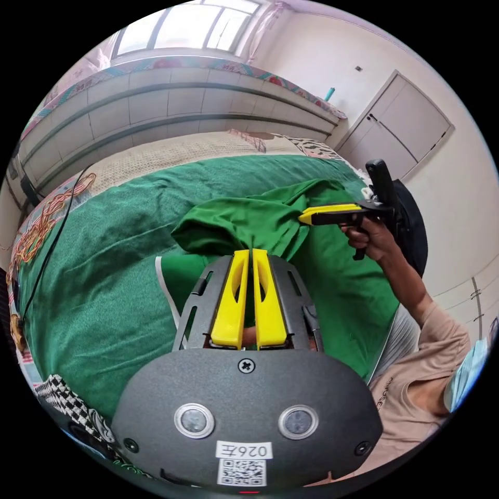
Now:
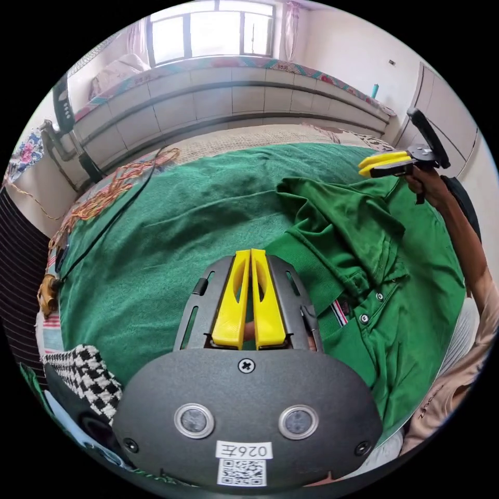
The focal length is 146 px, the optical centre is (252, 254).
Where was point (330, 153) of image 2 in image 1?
[240, 169]
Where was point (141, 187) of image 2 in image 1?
[60, 227]
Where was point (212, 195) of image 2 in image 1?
[108, 239]
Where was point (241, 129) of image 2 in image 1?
[160, 143]
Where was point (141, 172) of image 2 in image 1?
[63, 203]
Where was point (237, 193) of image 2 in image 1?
[129, 234]
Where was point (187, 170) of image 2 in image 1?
[94, 207]
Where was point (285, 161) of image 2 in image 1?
[182, 189]
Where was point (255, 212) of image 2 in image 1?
[146, 251]
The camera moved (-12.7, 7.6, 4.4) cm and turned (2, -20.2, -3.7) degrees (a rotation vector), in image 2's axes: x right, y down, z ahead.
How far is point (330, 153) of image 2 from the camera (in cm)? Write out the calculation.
Match in image 1: (240, 169)
Lens distortion: too large to triangulate
Depth by eye ~ 36.7 cm
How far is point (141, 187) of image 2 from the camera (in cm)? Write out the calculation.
Match in image 1: (60, 227)
Lens distortion: too large to triangulate
Depth by eye ~ 28.4 cm
